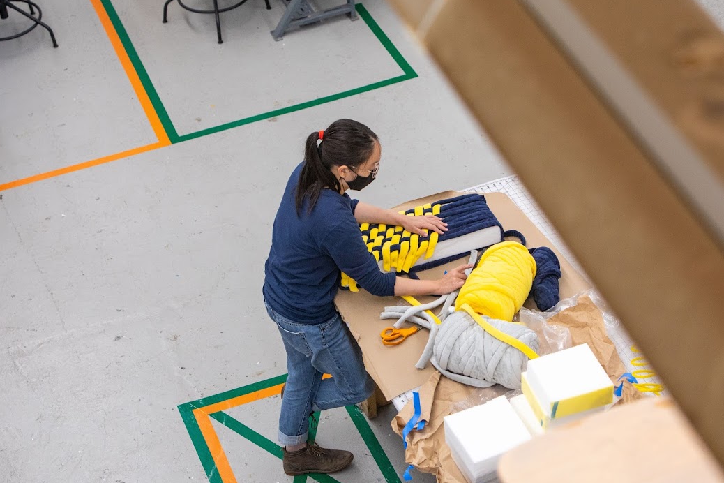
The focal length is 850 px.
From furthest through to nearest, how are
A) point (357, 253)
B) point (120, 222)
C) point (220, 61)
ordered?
point (220, 61), point (120, 222), point (357, 253)

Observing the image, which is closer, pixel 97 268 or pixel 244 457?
pixel 244 457

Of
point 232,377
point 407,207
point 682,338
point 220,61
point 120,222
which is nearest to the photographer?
point 682,338

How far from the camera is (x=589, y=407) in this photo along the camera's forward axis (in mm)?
3097

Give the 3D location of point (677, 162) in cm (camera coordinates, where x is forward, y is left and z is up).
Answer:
(34, -12, 3)

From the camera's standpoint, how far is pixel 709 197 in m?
0.33

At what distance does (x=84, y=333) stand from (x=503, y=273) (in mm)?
2833

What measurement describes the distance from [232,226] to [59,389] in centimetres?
154

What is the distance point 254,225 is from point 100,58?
246 centimetres

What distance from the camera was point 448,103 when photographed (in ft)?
21.8

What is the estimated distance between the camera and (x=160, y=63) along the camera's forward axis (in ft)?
23.1

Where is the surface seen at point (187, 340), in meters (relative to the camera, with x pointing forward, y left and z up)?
(5.12, 1.05, -0.59)

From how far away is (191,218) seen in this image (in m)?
5.83

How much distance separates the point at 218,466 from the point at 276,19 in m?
4.31

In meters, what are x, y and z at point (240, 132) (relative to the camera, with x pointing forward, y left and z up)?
(6.42, 0.91, 0.83)

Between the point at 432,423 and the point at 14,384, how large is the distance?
2.81 metres

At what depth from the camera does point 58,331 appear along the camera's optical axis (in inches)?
205

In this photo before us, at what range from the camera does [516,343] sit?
3294 millimetres

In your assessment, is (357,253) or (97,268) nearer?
(357,253)

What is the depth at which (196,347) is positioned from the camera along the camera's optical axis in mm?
5076

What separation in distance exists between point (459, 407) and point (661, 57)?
3.11 m

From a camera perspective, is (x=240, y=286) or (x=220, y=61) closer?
(x=240, y=286)

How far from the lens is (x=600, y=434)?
1.26 m
